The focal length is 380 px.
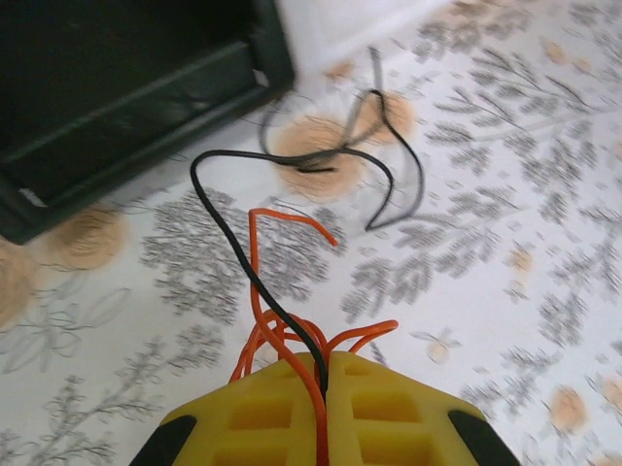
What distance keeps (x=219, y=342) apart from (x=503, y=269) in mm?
136

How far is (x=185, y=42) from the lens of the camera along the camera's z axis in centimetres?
18.0

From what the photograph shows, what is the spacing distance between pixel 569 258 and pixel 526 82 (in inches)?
4.00

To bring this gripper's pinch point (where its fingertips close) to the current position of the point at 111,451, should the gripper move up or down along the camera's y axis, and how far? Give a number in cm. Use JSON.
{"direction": "down", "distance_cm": 4.6}

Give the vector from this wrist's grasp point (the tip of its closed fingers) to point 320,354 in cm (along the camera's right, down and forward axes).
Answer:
(0.0, -0.7, -0.9)

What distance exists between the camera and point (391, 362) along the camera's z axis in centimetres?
16.2

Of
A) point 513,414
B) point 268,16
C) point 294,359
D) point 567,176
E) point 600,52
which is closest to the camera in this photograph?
point 294,359

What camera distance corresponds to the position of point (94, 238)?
6.09 inches

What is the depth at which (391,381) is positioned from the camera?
2.93 inches

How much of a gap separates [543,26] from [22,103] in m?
0.279

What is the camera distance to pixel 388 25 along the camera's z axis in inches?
6.49

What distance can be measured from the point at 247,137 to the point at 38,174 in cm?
8.5

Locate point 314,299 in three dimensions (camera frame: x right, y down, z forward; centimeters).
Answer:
(0.0, 2.8, 16.4)

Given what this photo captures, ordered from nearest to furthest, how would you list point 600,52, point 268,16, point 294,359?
point 294,359, point 268,16, point 600,52

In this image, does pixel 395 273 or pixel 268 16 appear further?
pixel 395 273

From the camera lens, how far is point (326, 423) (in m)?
0.063

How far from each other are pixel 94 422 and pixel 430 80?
219mm

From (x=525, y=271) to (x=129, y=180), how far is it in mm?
180

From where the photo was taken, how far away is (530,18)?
0.224m

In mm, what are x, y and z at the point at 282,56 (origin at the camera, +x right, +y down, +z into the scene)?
(-12, -68, 144)

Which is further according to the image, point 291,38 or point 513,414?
point 513,414

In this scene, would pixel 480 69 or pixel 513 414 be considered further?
pixel 480 69

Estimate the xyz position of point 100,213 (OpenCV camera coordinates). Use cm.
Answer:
(-9.0, -0.9, 15.8)

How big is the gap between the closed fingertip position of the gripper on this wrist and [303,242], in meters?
0.081

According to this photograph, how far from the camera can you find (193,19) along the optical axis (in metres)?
0.182

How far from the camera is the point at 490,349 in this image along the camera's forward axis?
0.171 meters

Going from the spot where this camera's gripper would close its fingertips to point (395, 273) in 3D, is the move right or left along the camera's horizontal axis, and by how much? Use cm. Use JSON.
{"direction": "right", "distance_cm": 3.5}
